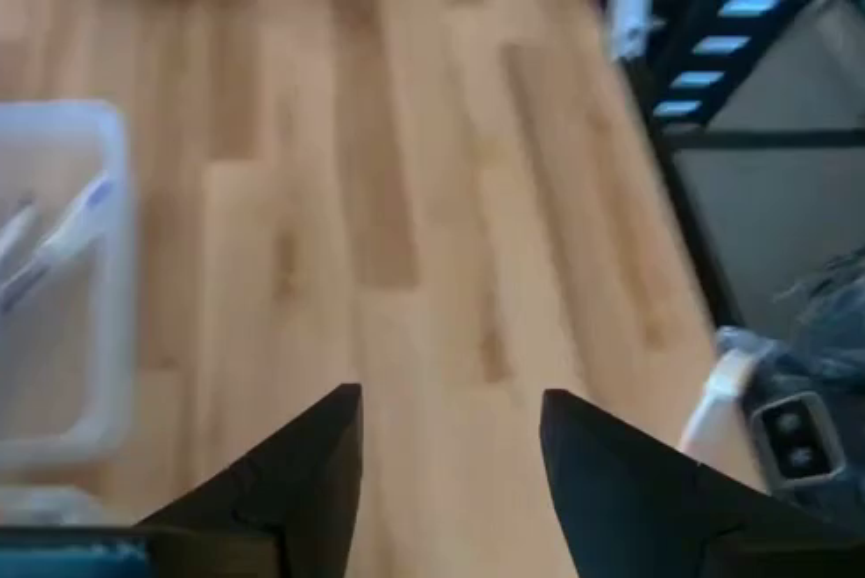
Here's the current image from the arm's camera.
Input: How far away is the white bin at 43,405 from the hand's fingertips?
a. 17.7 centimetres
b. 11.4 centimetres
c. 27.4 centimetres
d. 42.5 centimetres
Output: c. 27.4 centimetres
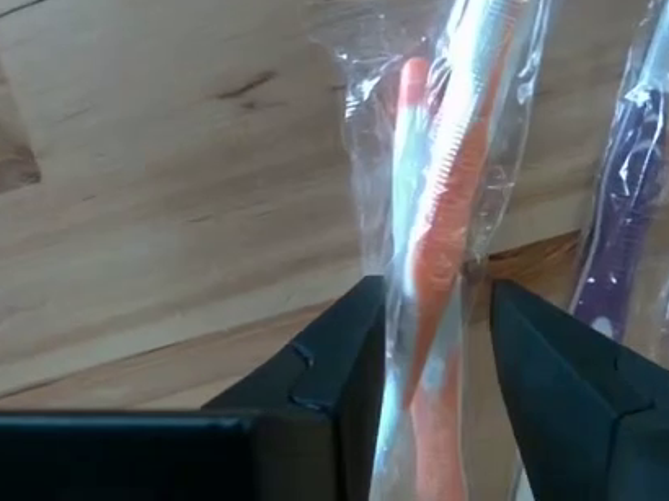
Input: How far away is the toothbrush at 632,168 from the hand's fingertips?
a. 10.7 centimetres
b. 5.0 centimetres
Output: b. 5.0 centimetres
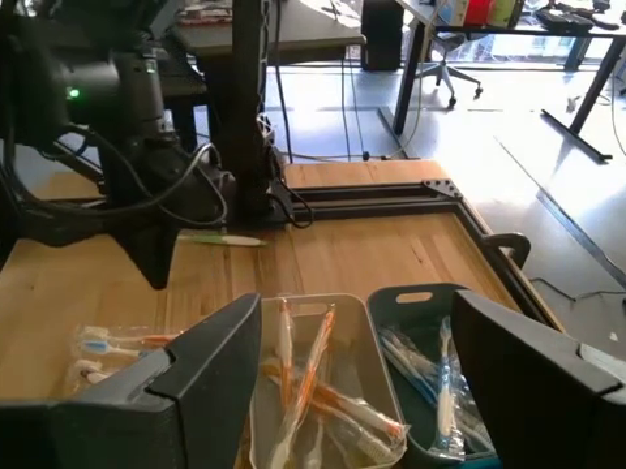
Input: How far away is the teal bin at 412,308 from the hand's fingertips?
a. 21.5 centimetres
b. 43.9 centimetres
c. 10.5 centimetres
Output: b. 43.9 centimetres
